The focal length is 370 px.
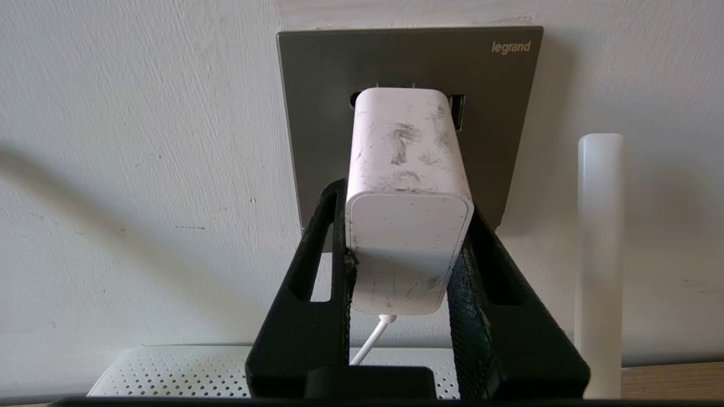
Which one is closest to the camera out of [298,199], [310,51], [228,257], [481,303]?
[481,303]

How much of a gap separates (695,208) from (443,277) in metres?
0.15

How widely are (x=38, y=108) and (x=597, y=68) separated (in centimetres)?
20.3

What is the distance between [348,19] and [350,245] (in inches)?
2.99

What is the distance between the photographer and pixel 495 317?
0.08 meters

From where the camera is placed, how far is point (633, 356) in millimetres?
228

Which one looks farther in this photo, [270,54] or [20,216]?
[20,216]

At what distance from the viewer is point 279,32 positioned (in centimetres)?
11.6

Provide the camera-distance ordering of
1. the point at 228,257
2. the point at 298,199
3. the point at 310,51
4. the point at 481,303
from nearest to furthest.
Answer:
the point at 481,303 < the point at 310,51 < the point at 298,199 < the point at 228,257

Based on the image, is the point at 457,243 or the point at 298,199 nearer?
the point at 457,243

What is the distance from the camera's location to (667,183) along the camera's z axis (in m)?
0.16

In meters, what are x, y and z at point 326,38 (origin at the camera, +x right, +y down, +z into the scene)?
(-0.011, -0.054, 0.117)

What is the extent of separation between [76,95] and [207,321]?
119 mm

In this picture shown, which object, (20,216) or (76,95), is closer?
(76,95)

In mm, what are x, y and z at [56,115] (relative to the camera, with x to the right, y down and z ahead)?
(-112, -35, 135)

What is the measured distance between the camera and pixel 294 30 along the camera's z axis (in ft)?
0.40

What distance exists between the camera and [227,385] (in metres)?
0.18

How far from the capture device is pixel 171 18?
120mm

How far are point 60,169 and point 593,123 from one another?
211 millimetres

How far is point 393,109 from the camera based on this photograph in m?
0.11

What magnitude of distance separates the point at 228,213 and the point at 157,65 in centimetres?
6.2

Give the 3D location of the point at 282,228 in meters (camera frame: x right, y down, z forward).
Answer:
(-0.035, 0.008, 0.163)

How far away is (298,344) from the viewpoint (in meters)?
0.07
